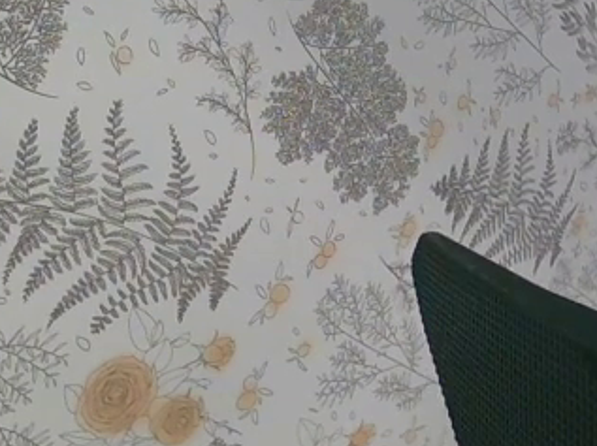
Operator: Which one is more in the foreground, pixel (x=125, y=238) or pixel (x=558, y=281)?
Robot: Pixel (x=125, y=238)
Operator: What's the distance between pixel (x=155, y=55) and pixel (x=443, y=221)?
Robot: Around 0.224 metres
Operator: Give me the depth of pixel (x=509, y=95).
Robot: Around 0.464 metres
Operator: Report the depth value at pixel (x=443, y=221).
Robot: Around 0.459 metres
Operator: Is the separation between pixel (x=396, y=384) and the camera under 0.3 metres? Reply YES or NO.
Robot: NO
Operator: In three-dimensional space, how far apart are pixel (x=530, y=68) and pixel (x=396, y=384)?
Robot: Around 0.212 metres
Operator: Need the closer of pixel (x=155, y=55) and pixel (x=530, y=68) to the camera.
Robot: Pixel (x=155, y=55)
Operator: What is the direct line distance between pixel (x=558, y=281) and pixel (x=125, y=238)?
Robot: Around 0.357 metres
